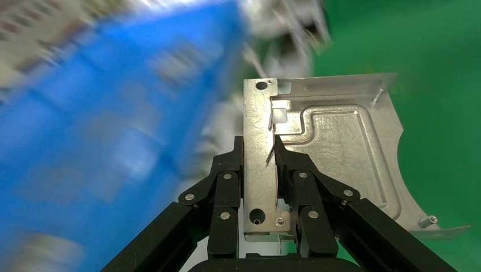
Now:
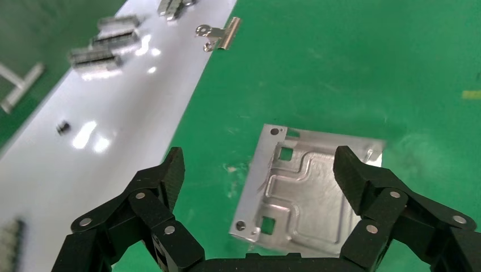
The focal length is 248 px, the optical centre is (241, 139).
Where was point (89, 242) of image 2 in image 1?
on the gripper
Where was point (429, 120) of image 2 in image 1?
out of view
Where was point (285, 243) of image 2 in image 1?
out of view
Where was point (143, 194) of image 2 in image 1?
on the gripper
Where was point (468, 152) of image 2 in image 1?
out of view
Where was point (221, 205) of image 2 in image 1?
out of view
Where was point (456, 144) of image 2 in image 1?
out of view
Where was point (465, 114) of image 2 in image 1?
out of view
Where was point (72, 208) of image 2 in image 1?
out of view
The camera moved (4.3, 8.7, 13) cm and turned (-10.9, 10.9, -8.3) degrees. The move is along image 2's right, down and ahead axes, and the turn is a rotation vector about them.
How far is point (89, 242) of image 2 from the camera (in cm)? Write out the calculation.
Same point in image 1: it moves with the camera, so can't triangulate
Depth by eye ≈ 8.5 cm
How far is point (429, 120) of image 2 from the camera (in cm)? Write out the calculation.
Same point in image 1: out of view, so can't triangulate
Depth by eye ≈ 23.1 cm
